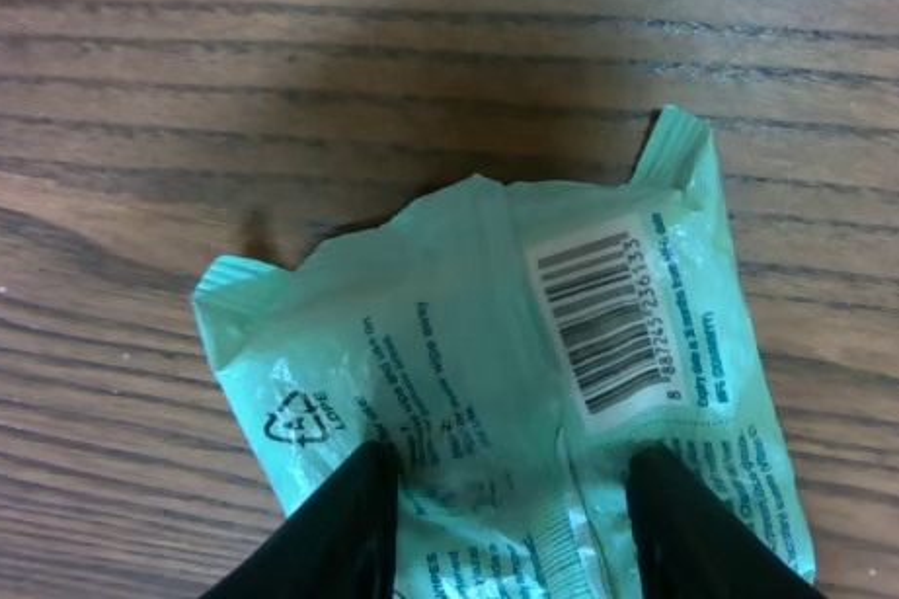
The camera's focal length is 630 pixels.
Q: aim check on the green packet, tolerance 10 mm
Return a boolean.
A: false
